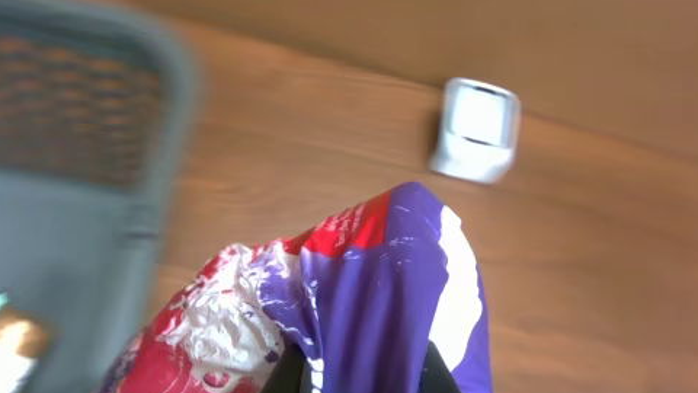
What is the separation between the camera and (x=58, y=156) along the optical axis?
48.2 cm

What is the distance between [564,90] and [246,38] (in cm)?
51.5

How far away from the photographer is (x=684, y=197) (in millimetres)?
828

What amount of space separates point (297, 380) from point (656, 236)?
2.834ft

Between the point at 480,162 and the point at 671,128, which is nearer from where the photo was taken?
the point at 480,162

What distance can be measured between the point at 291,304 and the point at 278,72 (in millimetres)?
663

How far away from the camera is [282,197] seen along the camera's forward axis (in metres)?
0.63

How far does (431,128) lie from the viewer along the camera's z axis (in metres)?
0.75

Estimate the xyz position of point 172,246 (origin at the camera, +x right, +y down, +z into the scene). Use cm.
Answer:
(-21.1, 6.0, 56.1)

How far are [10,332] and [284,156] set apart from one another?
14.80 inches

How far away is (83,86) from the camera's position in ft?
1.30

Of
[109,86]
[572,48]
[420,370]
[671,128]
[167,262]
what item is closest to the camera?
[420,370]

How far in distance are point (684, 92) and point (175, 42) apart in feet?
2.51

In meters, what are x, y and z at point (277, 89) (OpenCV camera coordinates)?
(-0.107, -0.158, 0.702)

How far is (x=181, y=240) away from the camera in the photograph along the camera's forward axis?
567 millimetres

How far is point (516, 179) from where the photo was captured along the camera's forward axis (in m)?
0.75

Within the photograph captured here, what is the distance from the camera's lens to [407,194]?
111 mm

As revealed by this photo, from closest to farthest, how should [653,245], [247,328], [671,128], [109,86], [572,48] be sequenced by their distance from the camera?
[247,328]
[109,86]
[572,48]
[653,245]
[671,128]

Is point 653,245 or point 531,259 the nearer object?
point 531,259

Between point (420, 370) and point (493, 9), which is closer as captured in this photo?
point (420, 370)

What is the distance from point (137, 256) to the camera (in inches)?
11.05

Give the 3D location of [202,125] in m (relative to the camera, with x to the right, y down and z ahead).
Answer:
(-0.199, -0.096, 0.643)

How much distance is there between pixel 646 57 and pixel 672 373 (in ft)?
1.50
